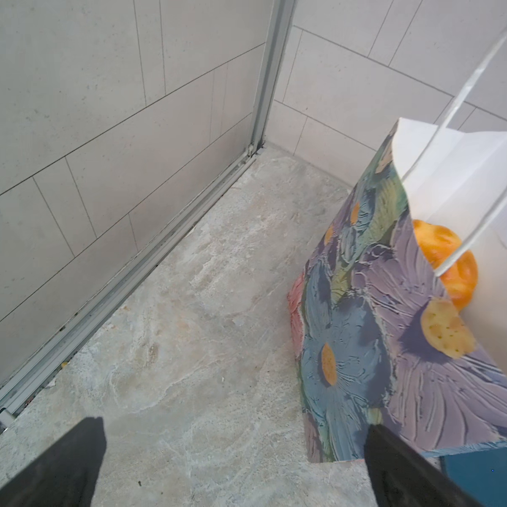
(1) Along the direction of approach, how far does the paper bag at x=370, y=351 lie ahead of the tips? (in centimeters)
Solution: 10.8 centimeters
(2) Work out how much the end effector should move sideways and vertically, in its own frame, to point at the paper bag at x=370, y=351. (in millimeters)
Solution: 107 millimeters to the right / 66 millimeters down
